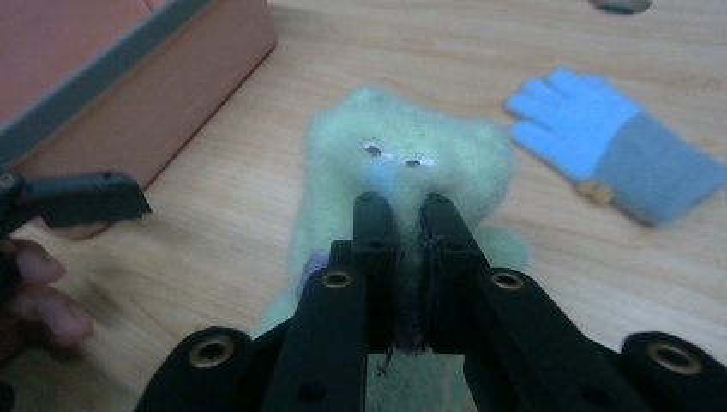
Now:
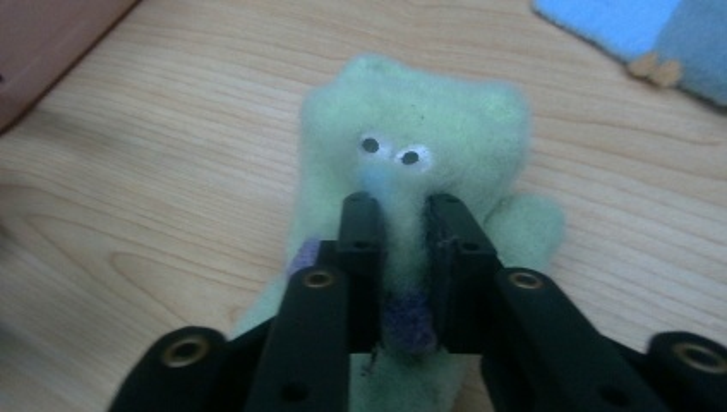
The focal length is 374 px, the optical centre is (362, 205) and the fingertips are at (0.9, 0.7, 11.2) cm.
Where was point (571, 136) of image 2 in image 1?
[536, 240]
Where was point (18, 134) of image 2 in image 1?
[119, 228]
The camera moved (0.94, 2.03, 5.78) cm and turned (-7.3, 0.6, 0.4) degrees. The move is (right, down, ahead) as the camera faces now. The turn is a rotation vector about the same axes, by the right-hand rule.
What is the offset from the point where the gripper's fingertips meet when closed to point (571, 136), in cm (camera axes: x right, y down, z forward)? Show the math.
Same point in image 1: (536, 240)
Lens distortion: small
Without the rotation = (536, 240) rotated by (7.3, -0.6, -0.4) degrees = (531, 191)
Disparity in y = 191 − 136 = 55 px
Pixels from centre = 191 − 205 = -14 px
Depth = (focal length × move down − pixels from centre × move ahead) ÷ disparity = (374 × 2.03 − (-14) × 5.78) ÷ 55 = (759.22 − (-80.92)) ÷ 55 = 840.14 ÷ 55 = 15.3 cm
Right of the camera = (x − centre x) × depth ÷ focal length = (571 − 362) × 15.3 ÷ 374 = 8.6 cm
Down from the camera = (y − centre y) × depth ÷ focal length = (136 − 205) × 15.3 ÷ 374 = -2.8 cm
Offset = (right, down, depth) − fingertips = (8.6, -2.8, 15.3) − (0.9, 0.7, 11.2) = (7.7, -3.5, 4.1) cm
Would the fingertips close on that exact spot? no
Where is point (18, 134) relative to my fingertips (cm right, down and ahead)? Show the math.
Same point in image 1: (119, 228)
Lens distortion: small
Without the rotation = (119, 228) rotated by (7.3, -0.6, -0.4) degrees = (113, 182)
Disparity in x = 113 − 18 = 95 px
Pixels from centre = 113 − 362 = -249 px
Depth = (focal length × move right − pixels from centre × move ahead) ÷ disparity = (374 × 0.94 − (-249) × 5.78) ÷ 95 = (351.56 − (-1439.22)) ÷ 95 = 1790.78 ÷ 95 = 18.9 cm
Right of the camera ≈ -17.6 cm
Down from the camera ≈ -3.6 cm
Offset = (right, down, depth) − fingertips = (-17.6, -3.6, 18.9) − (0.9, 0.7, 11.2) = (-18.5, -4.3, 7.7) cm
Would the fingertips close on that exact spot? no
